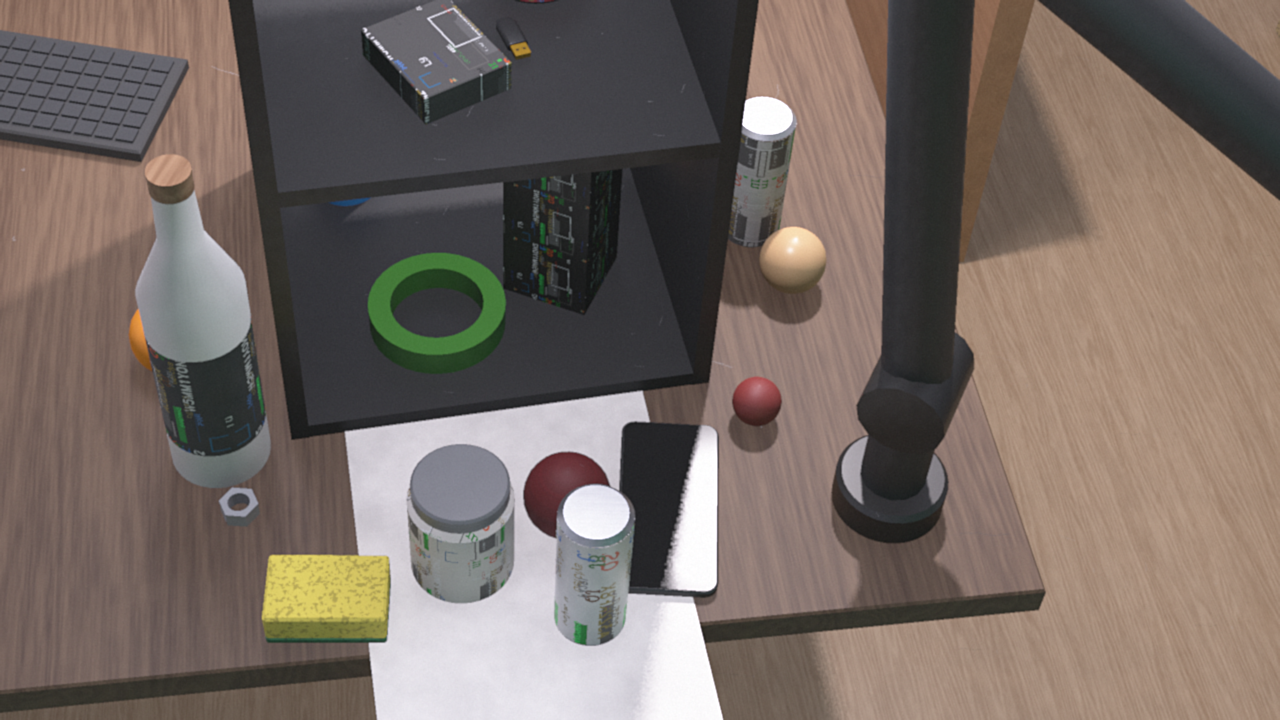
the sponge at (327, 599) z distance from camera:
4.4 feet
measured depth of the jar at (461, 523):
4.3 feet
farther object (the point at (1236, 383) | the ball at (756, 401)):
the point at (1236, 383)
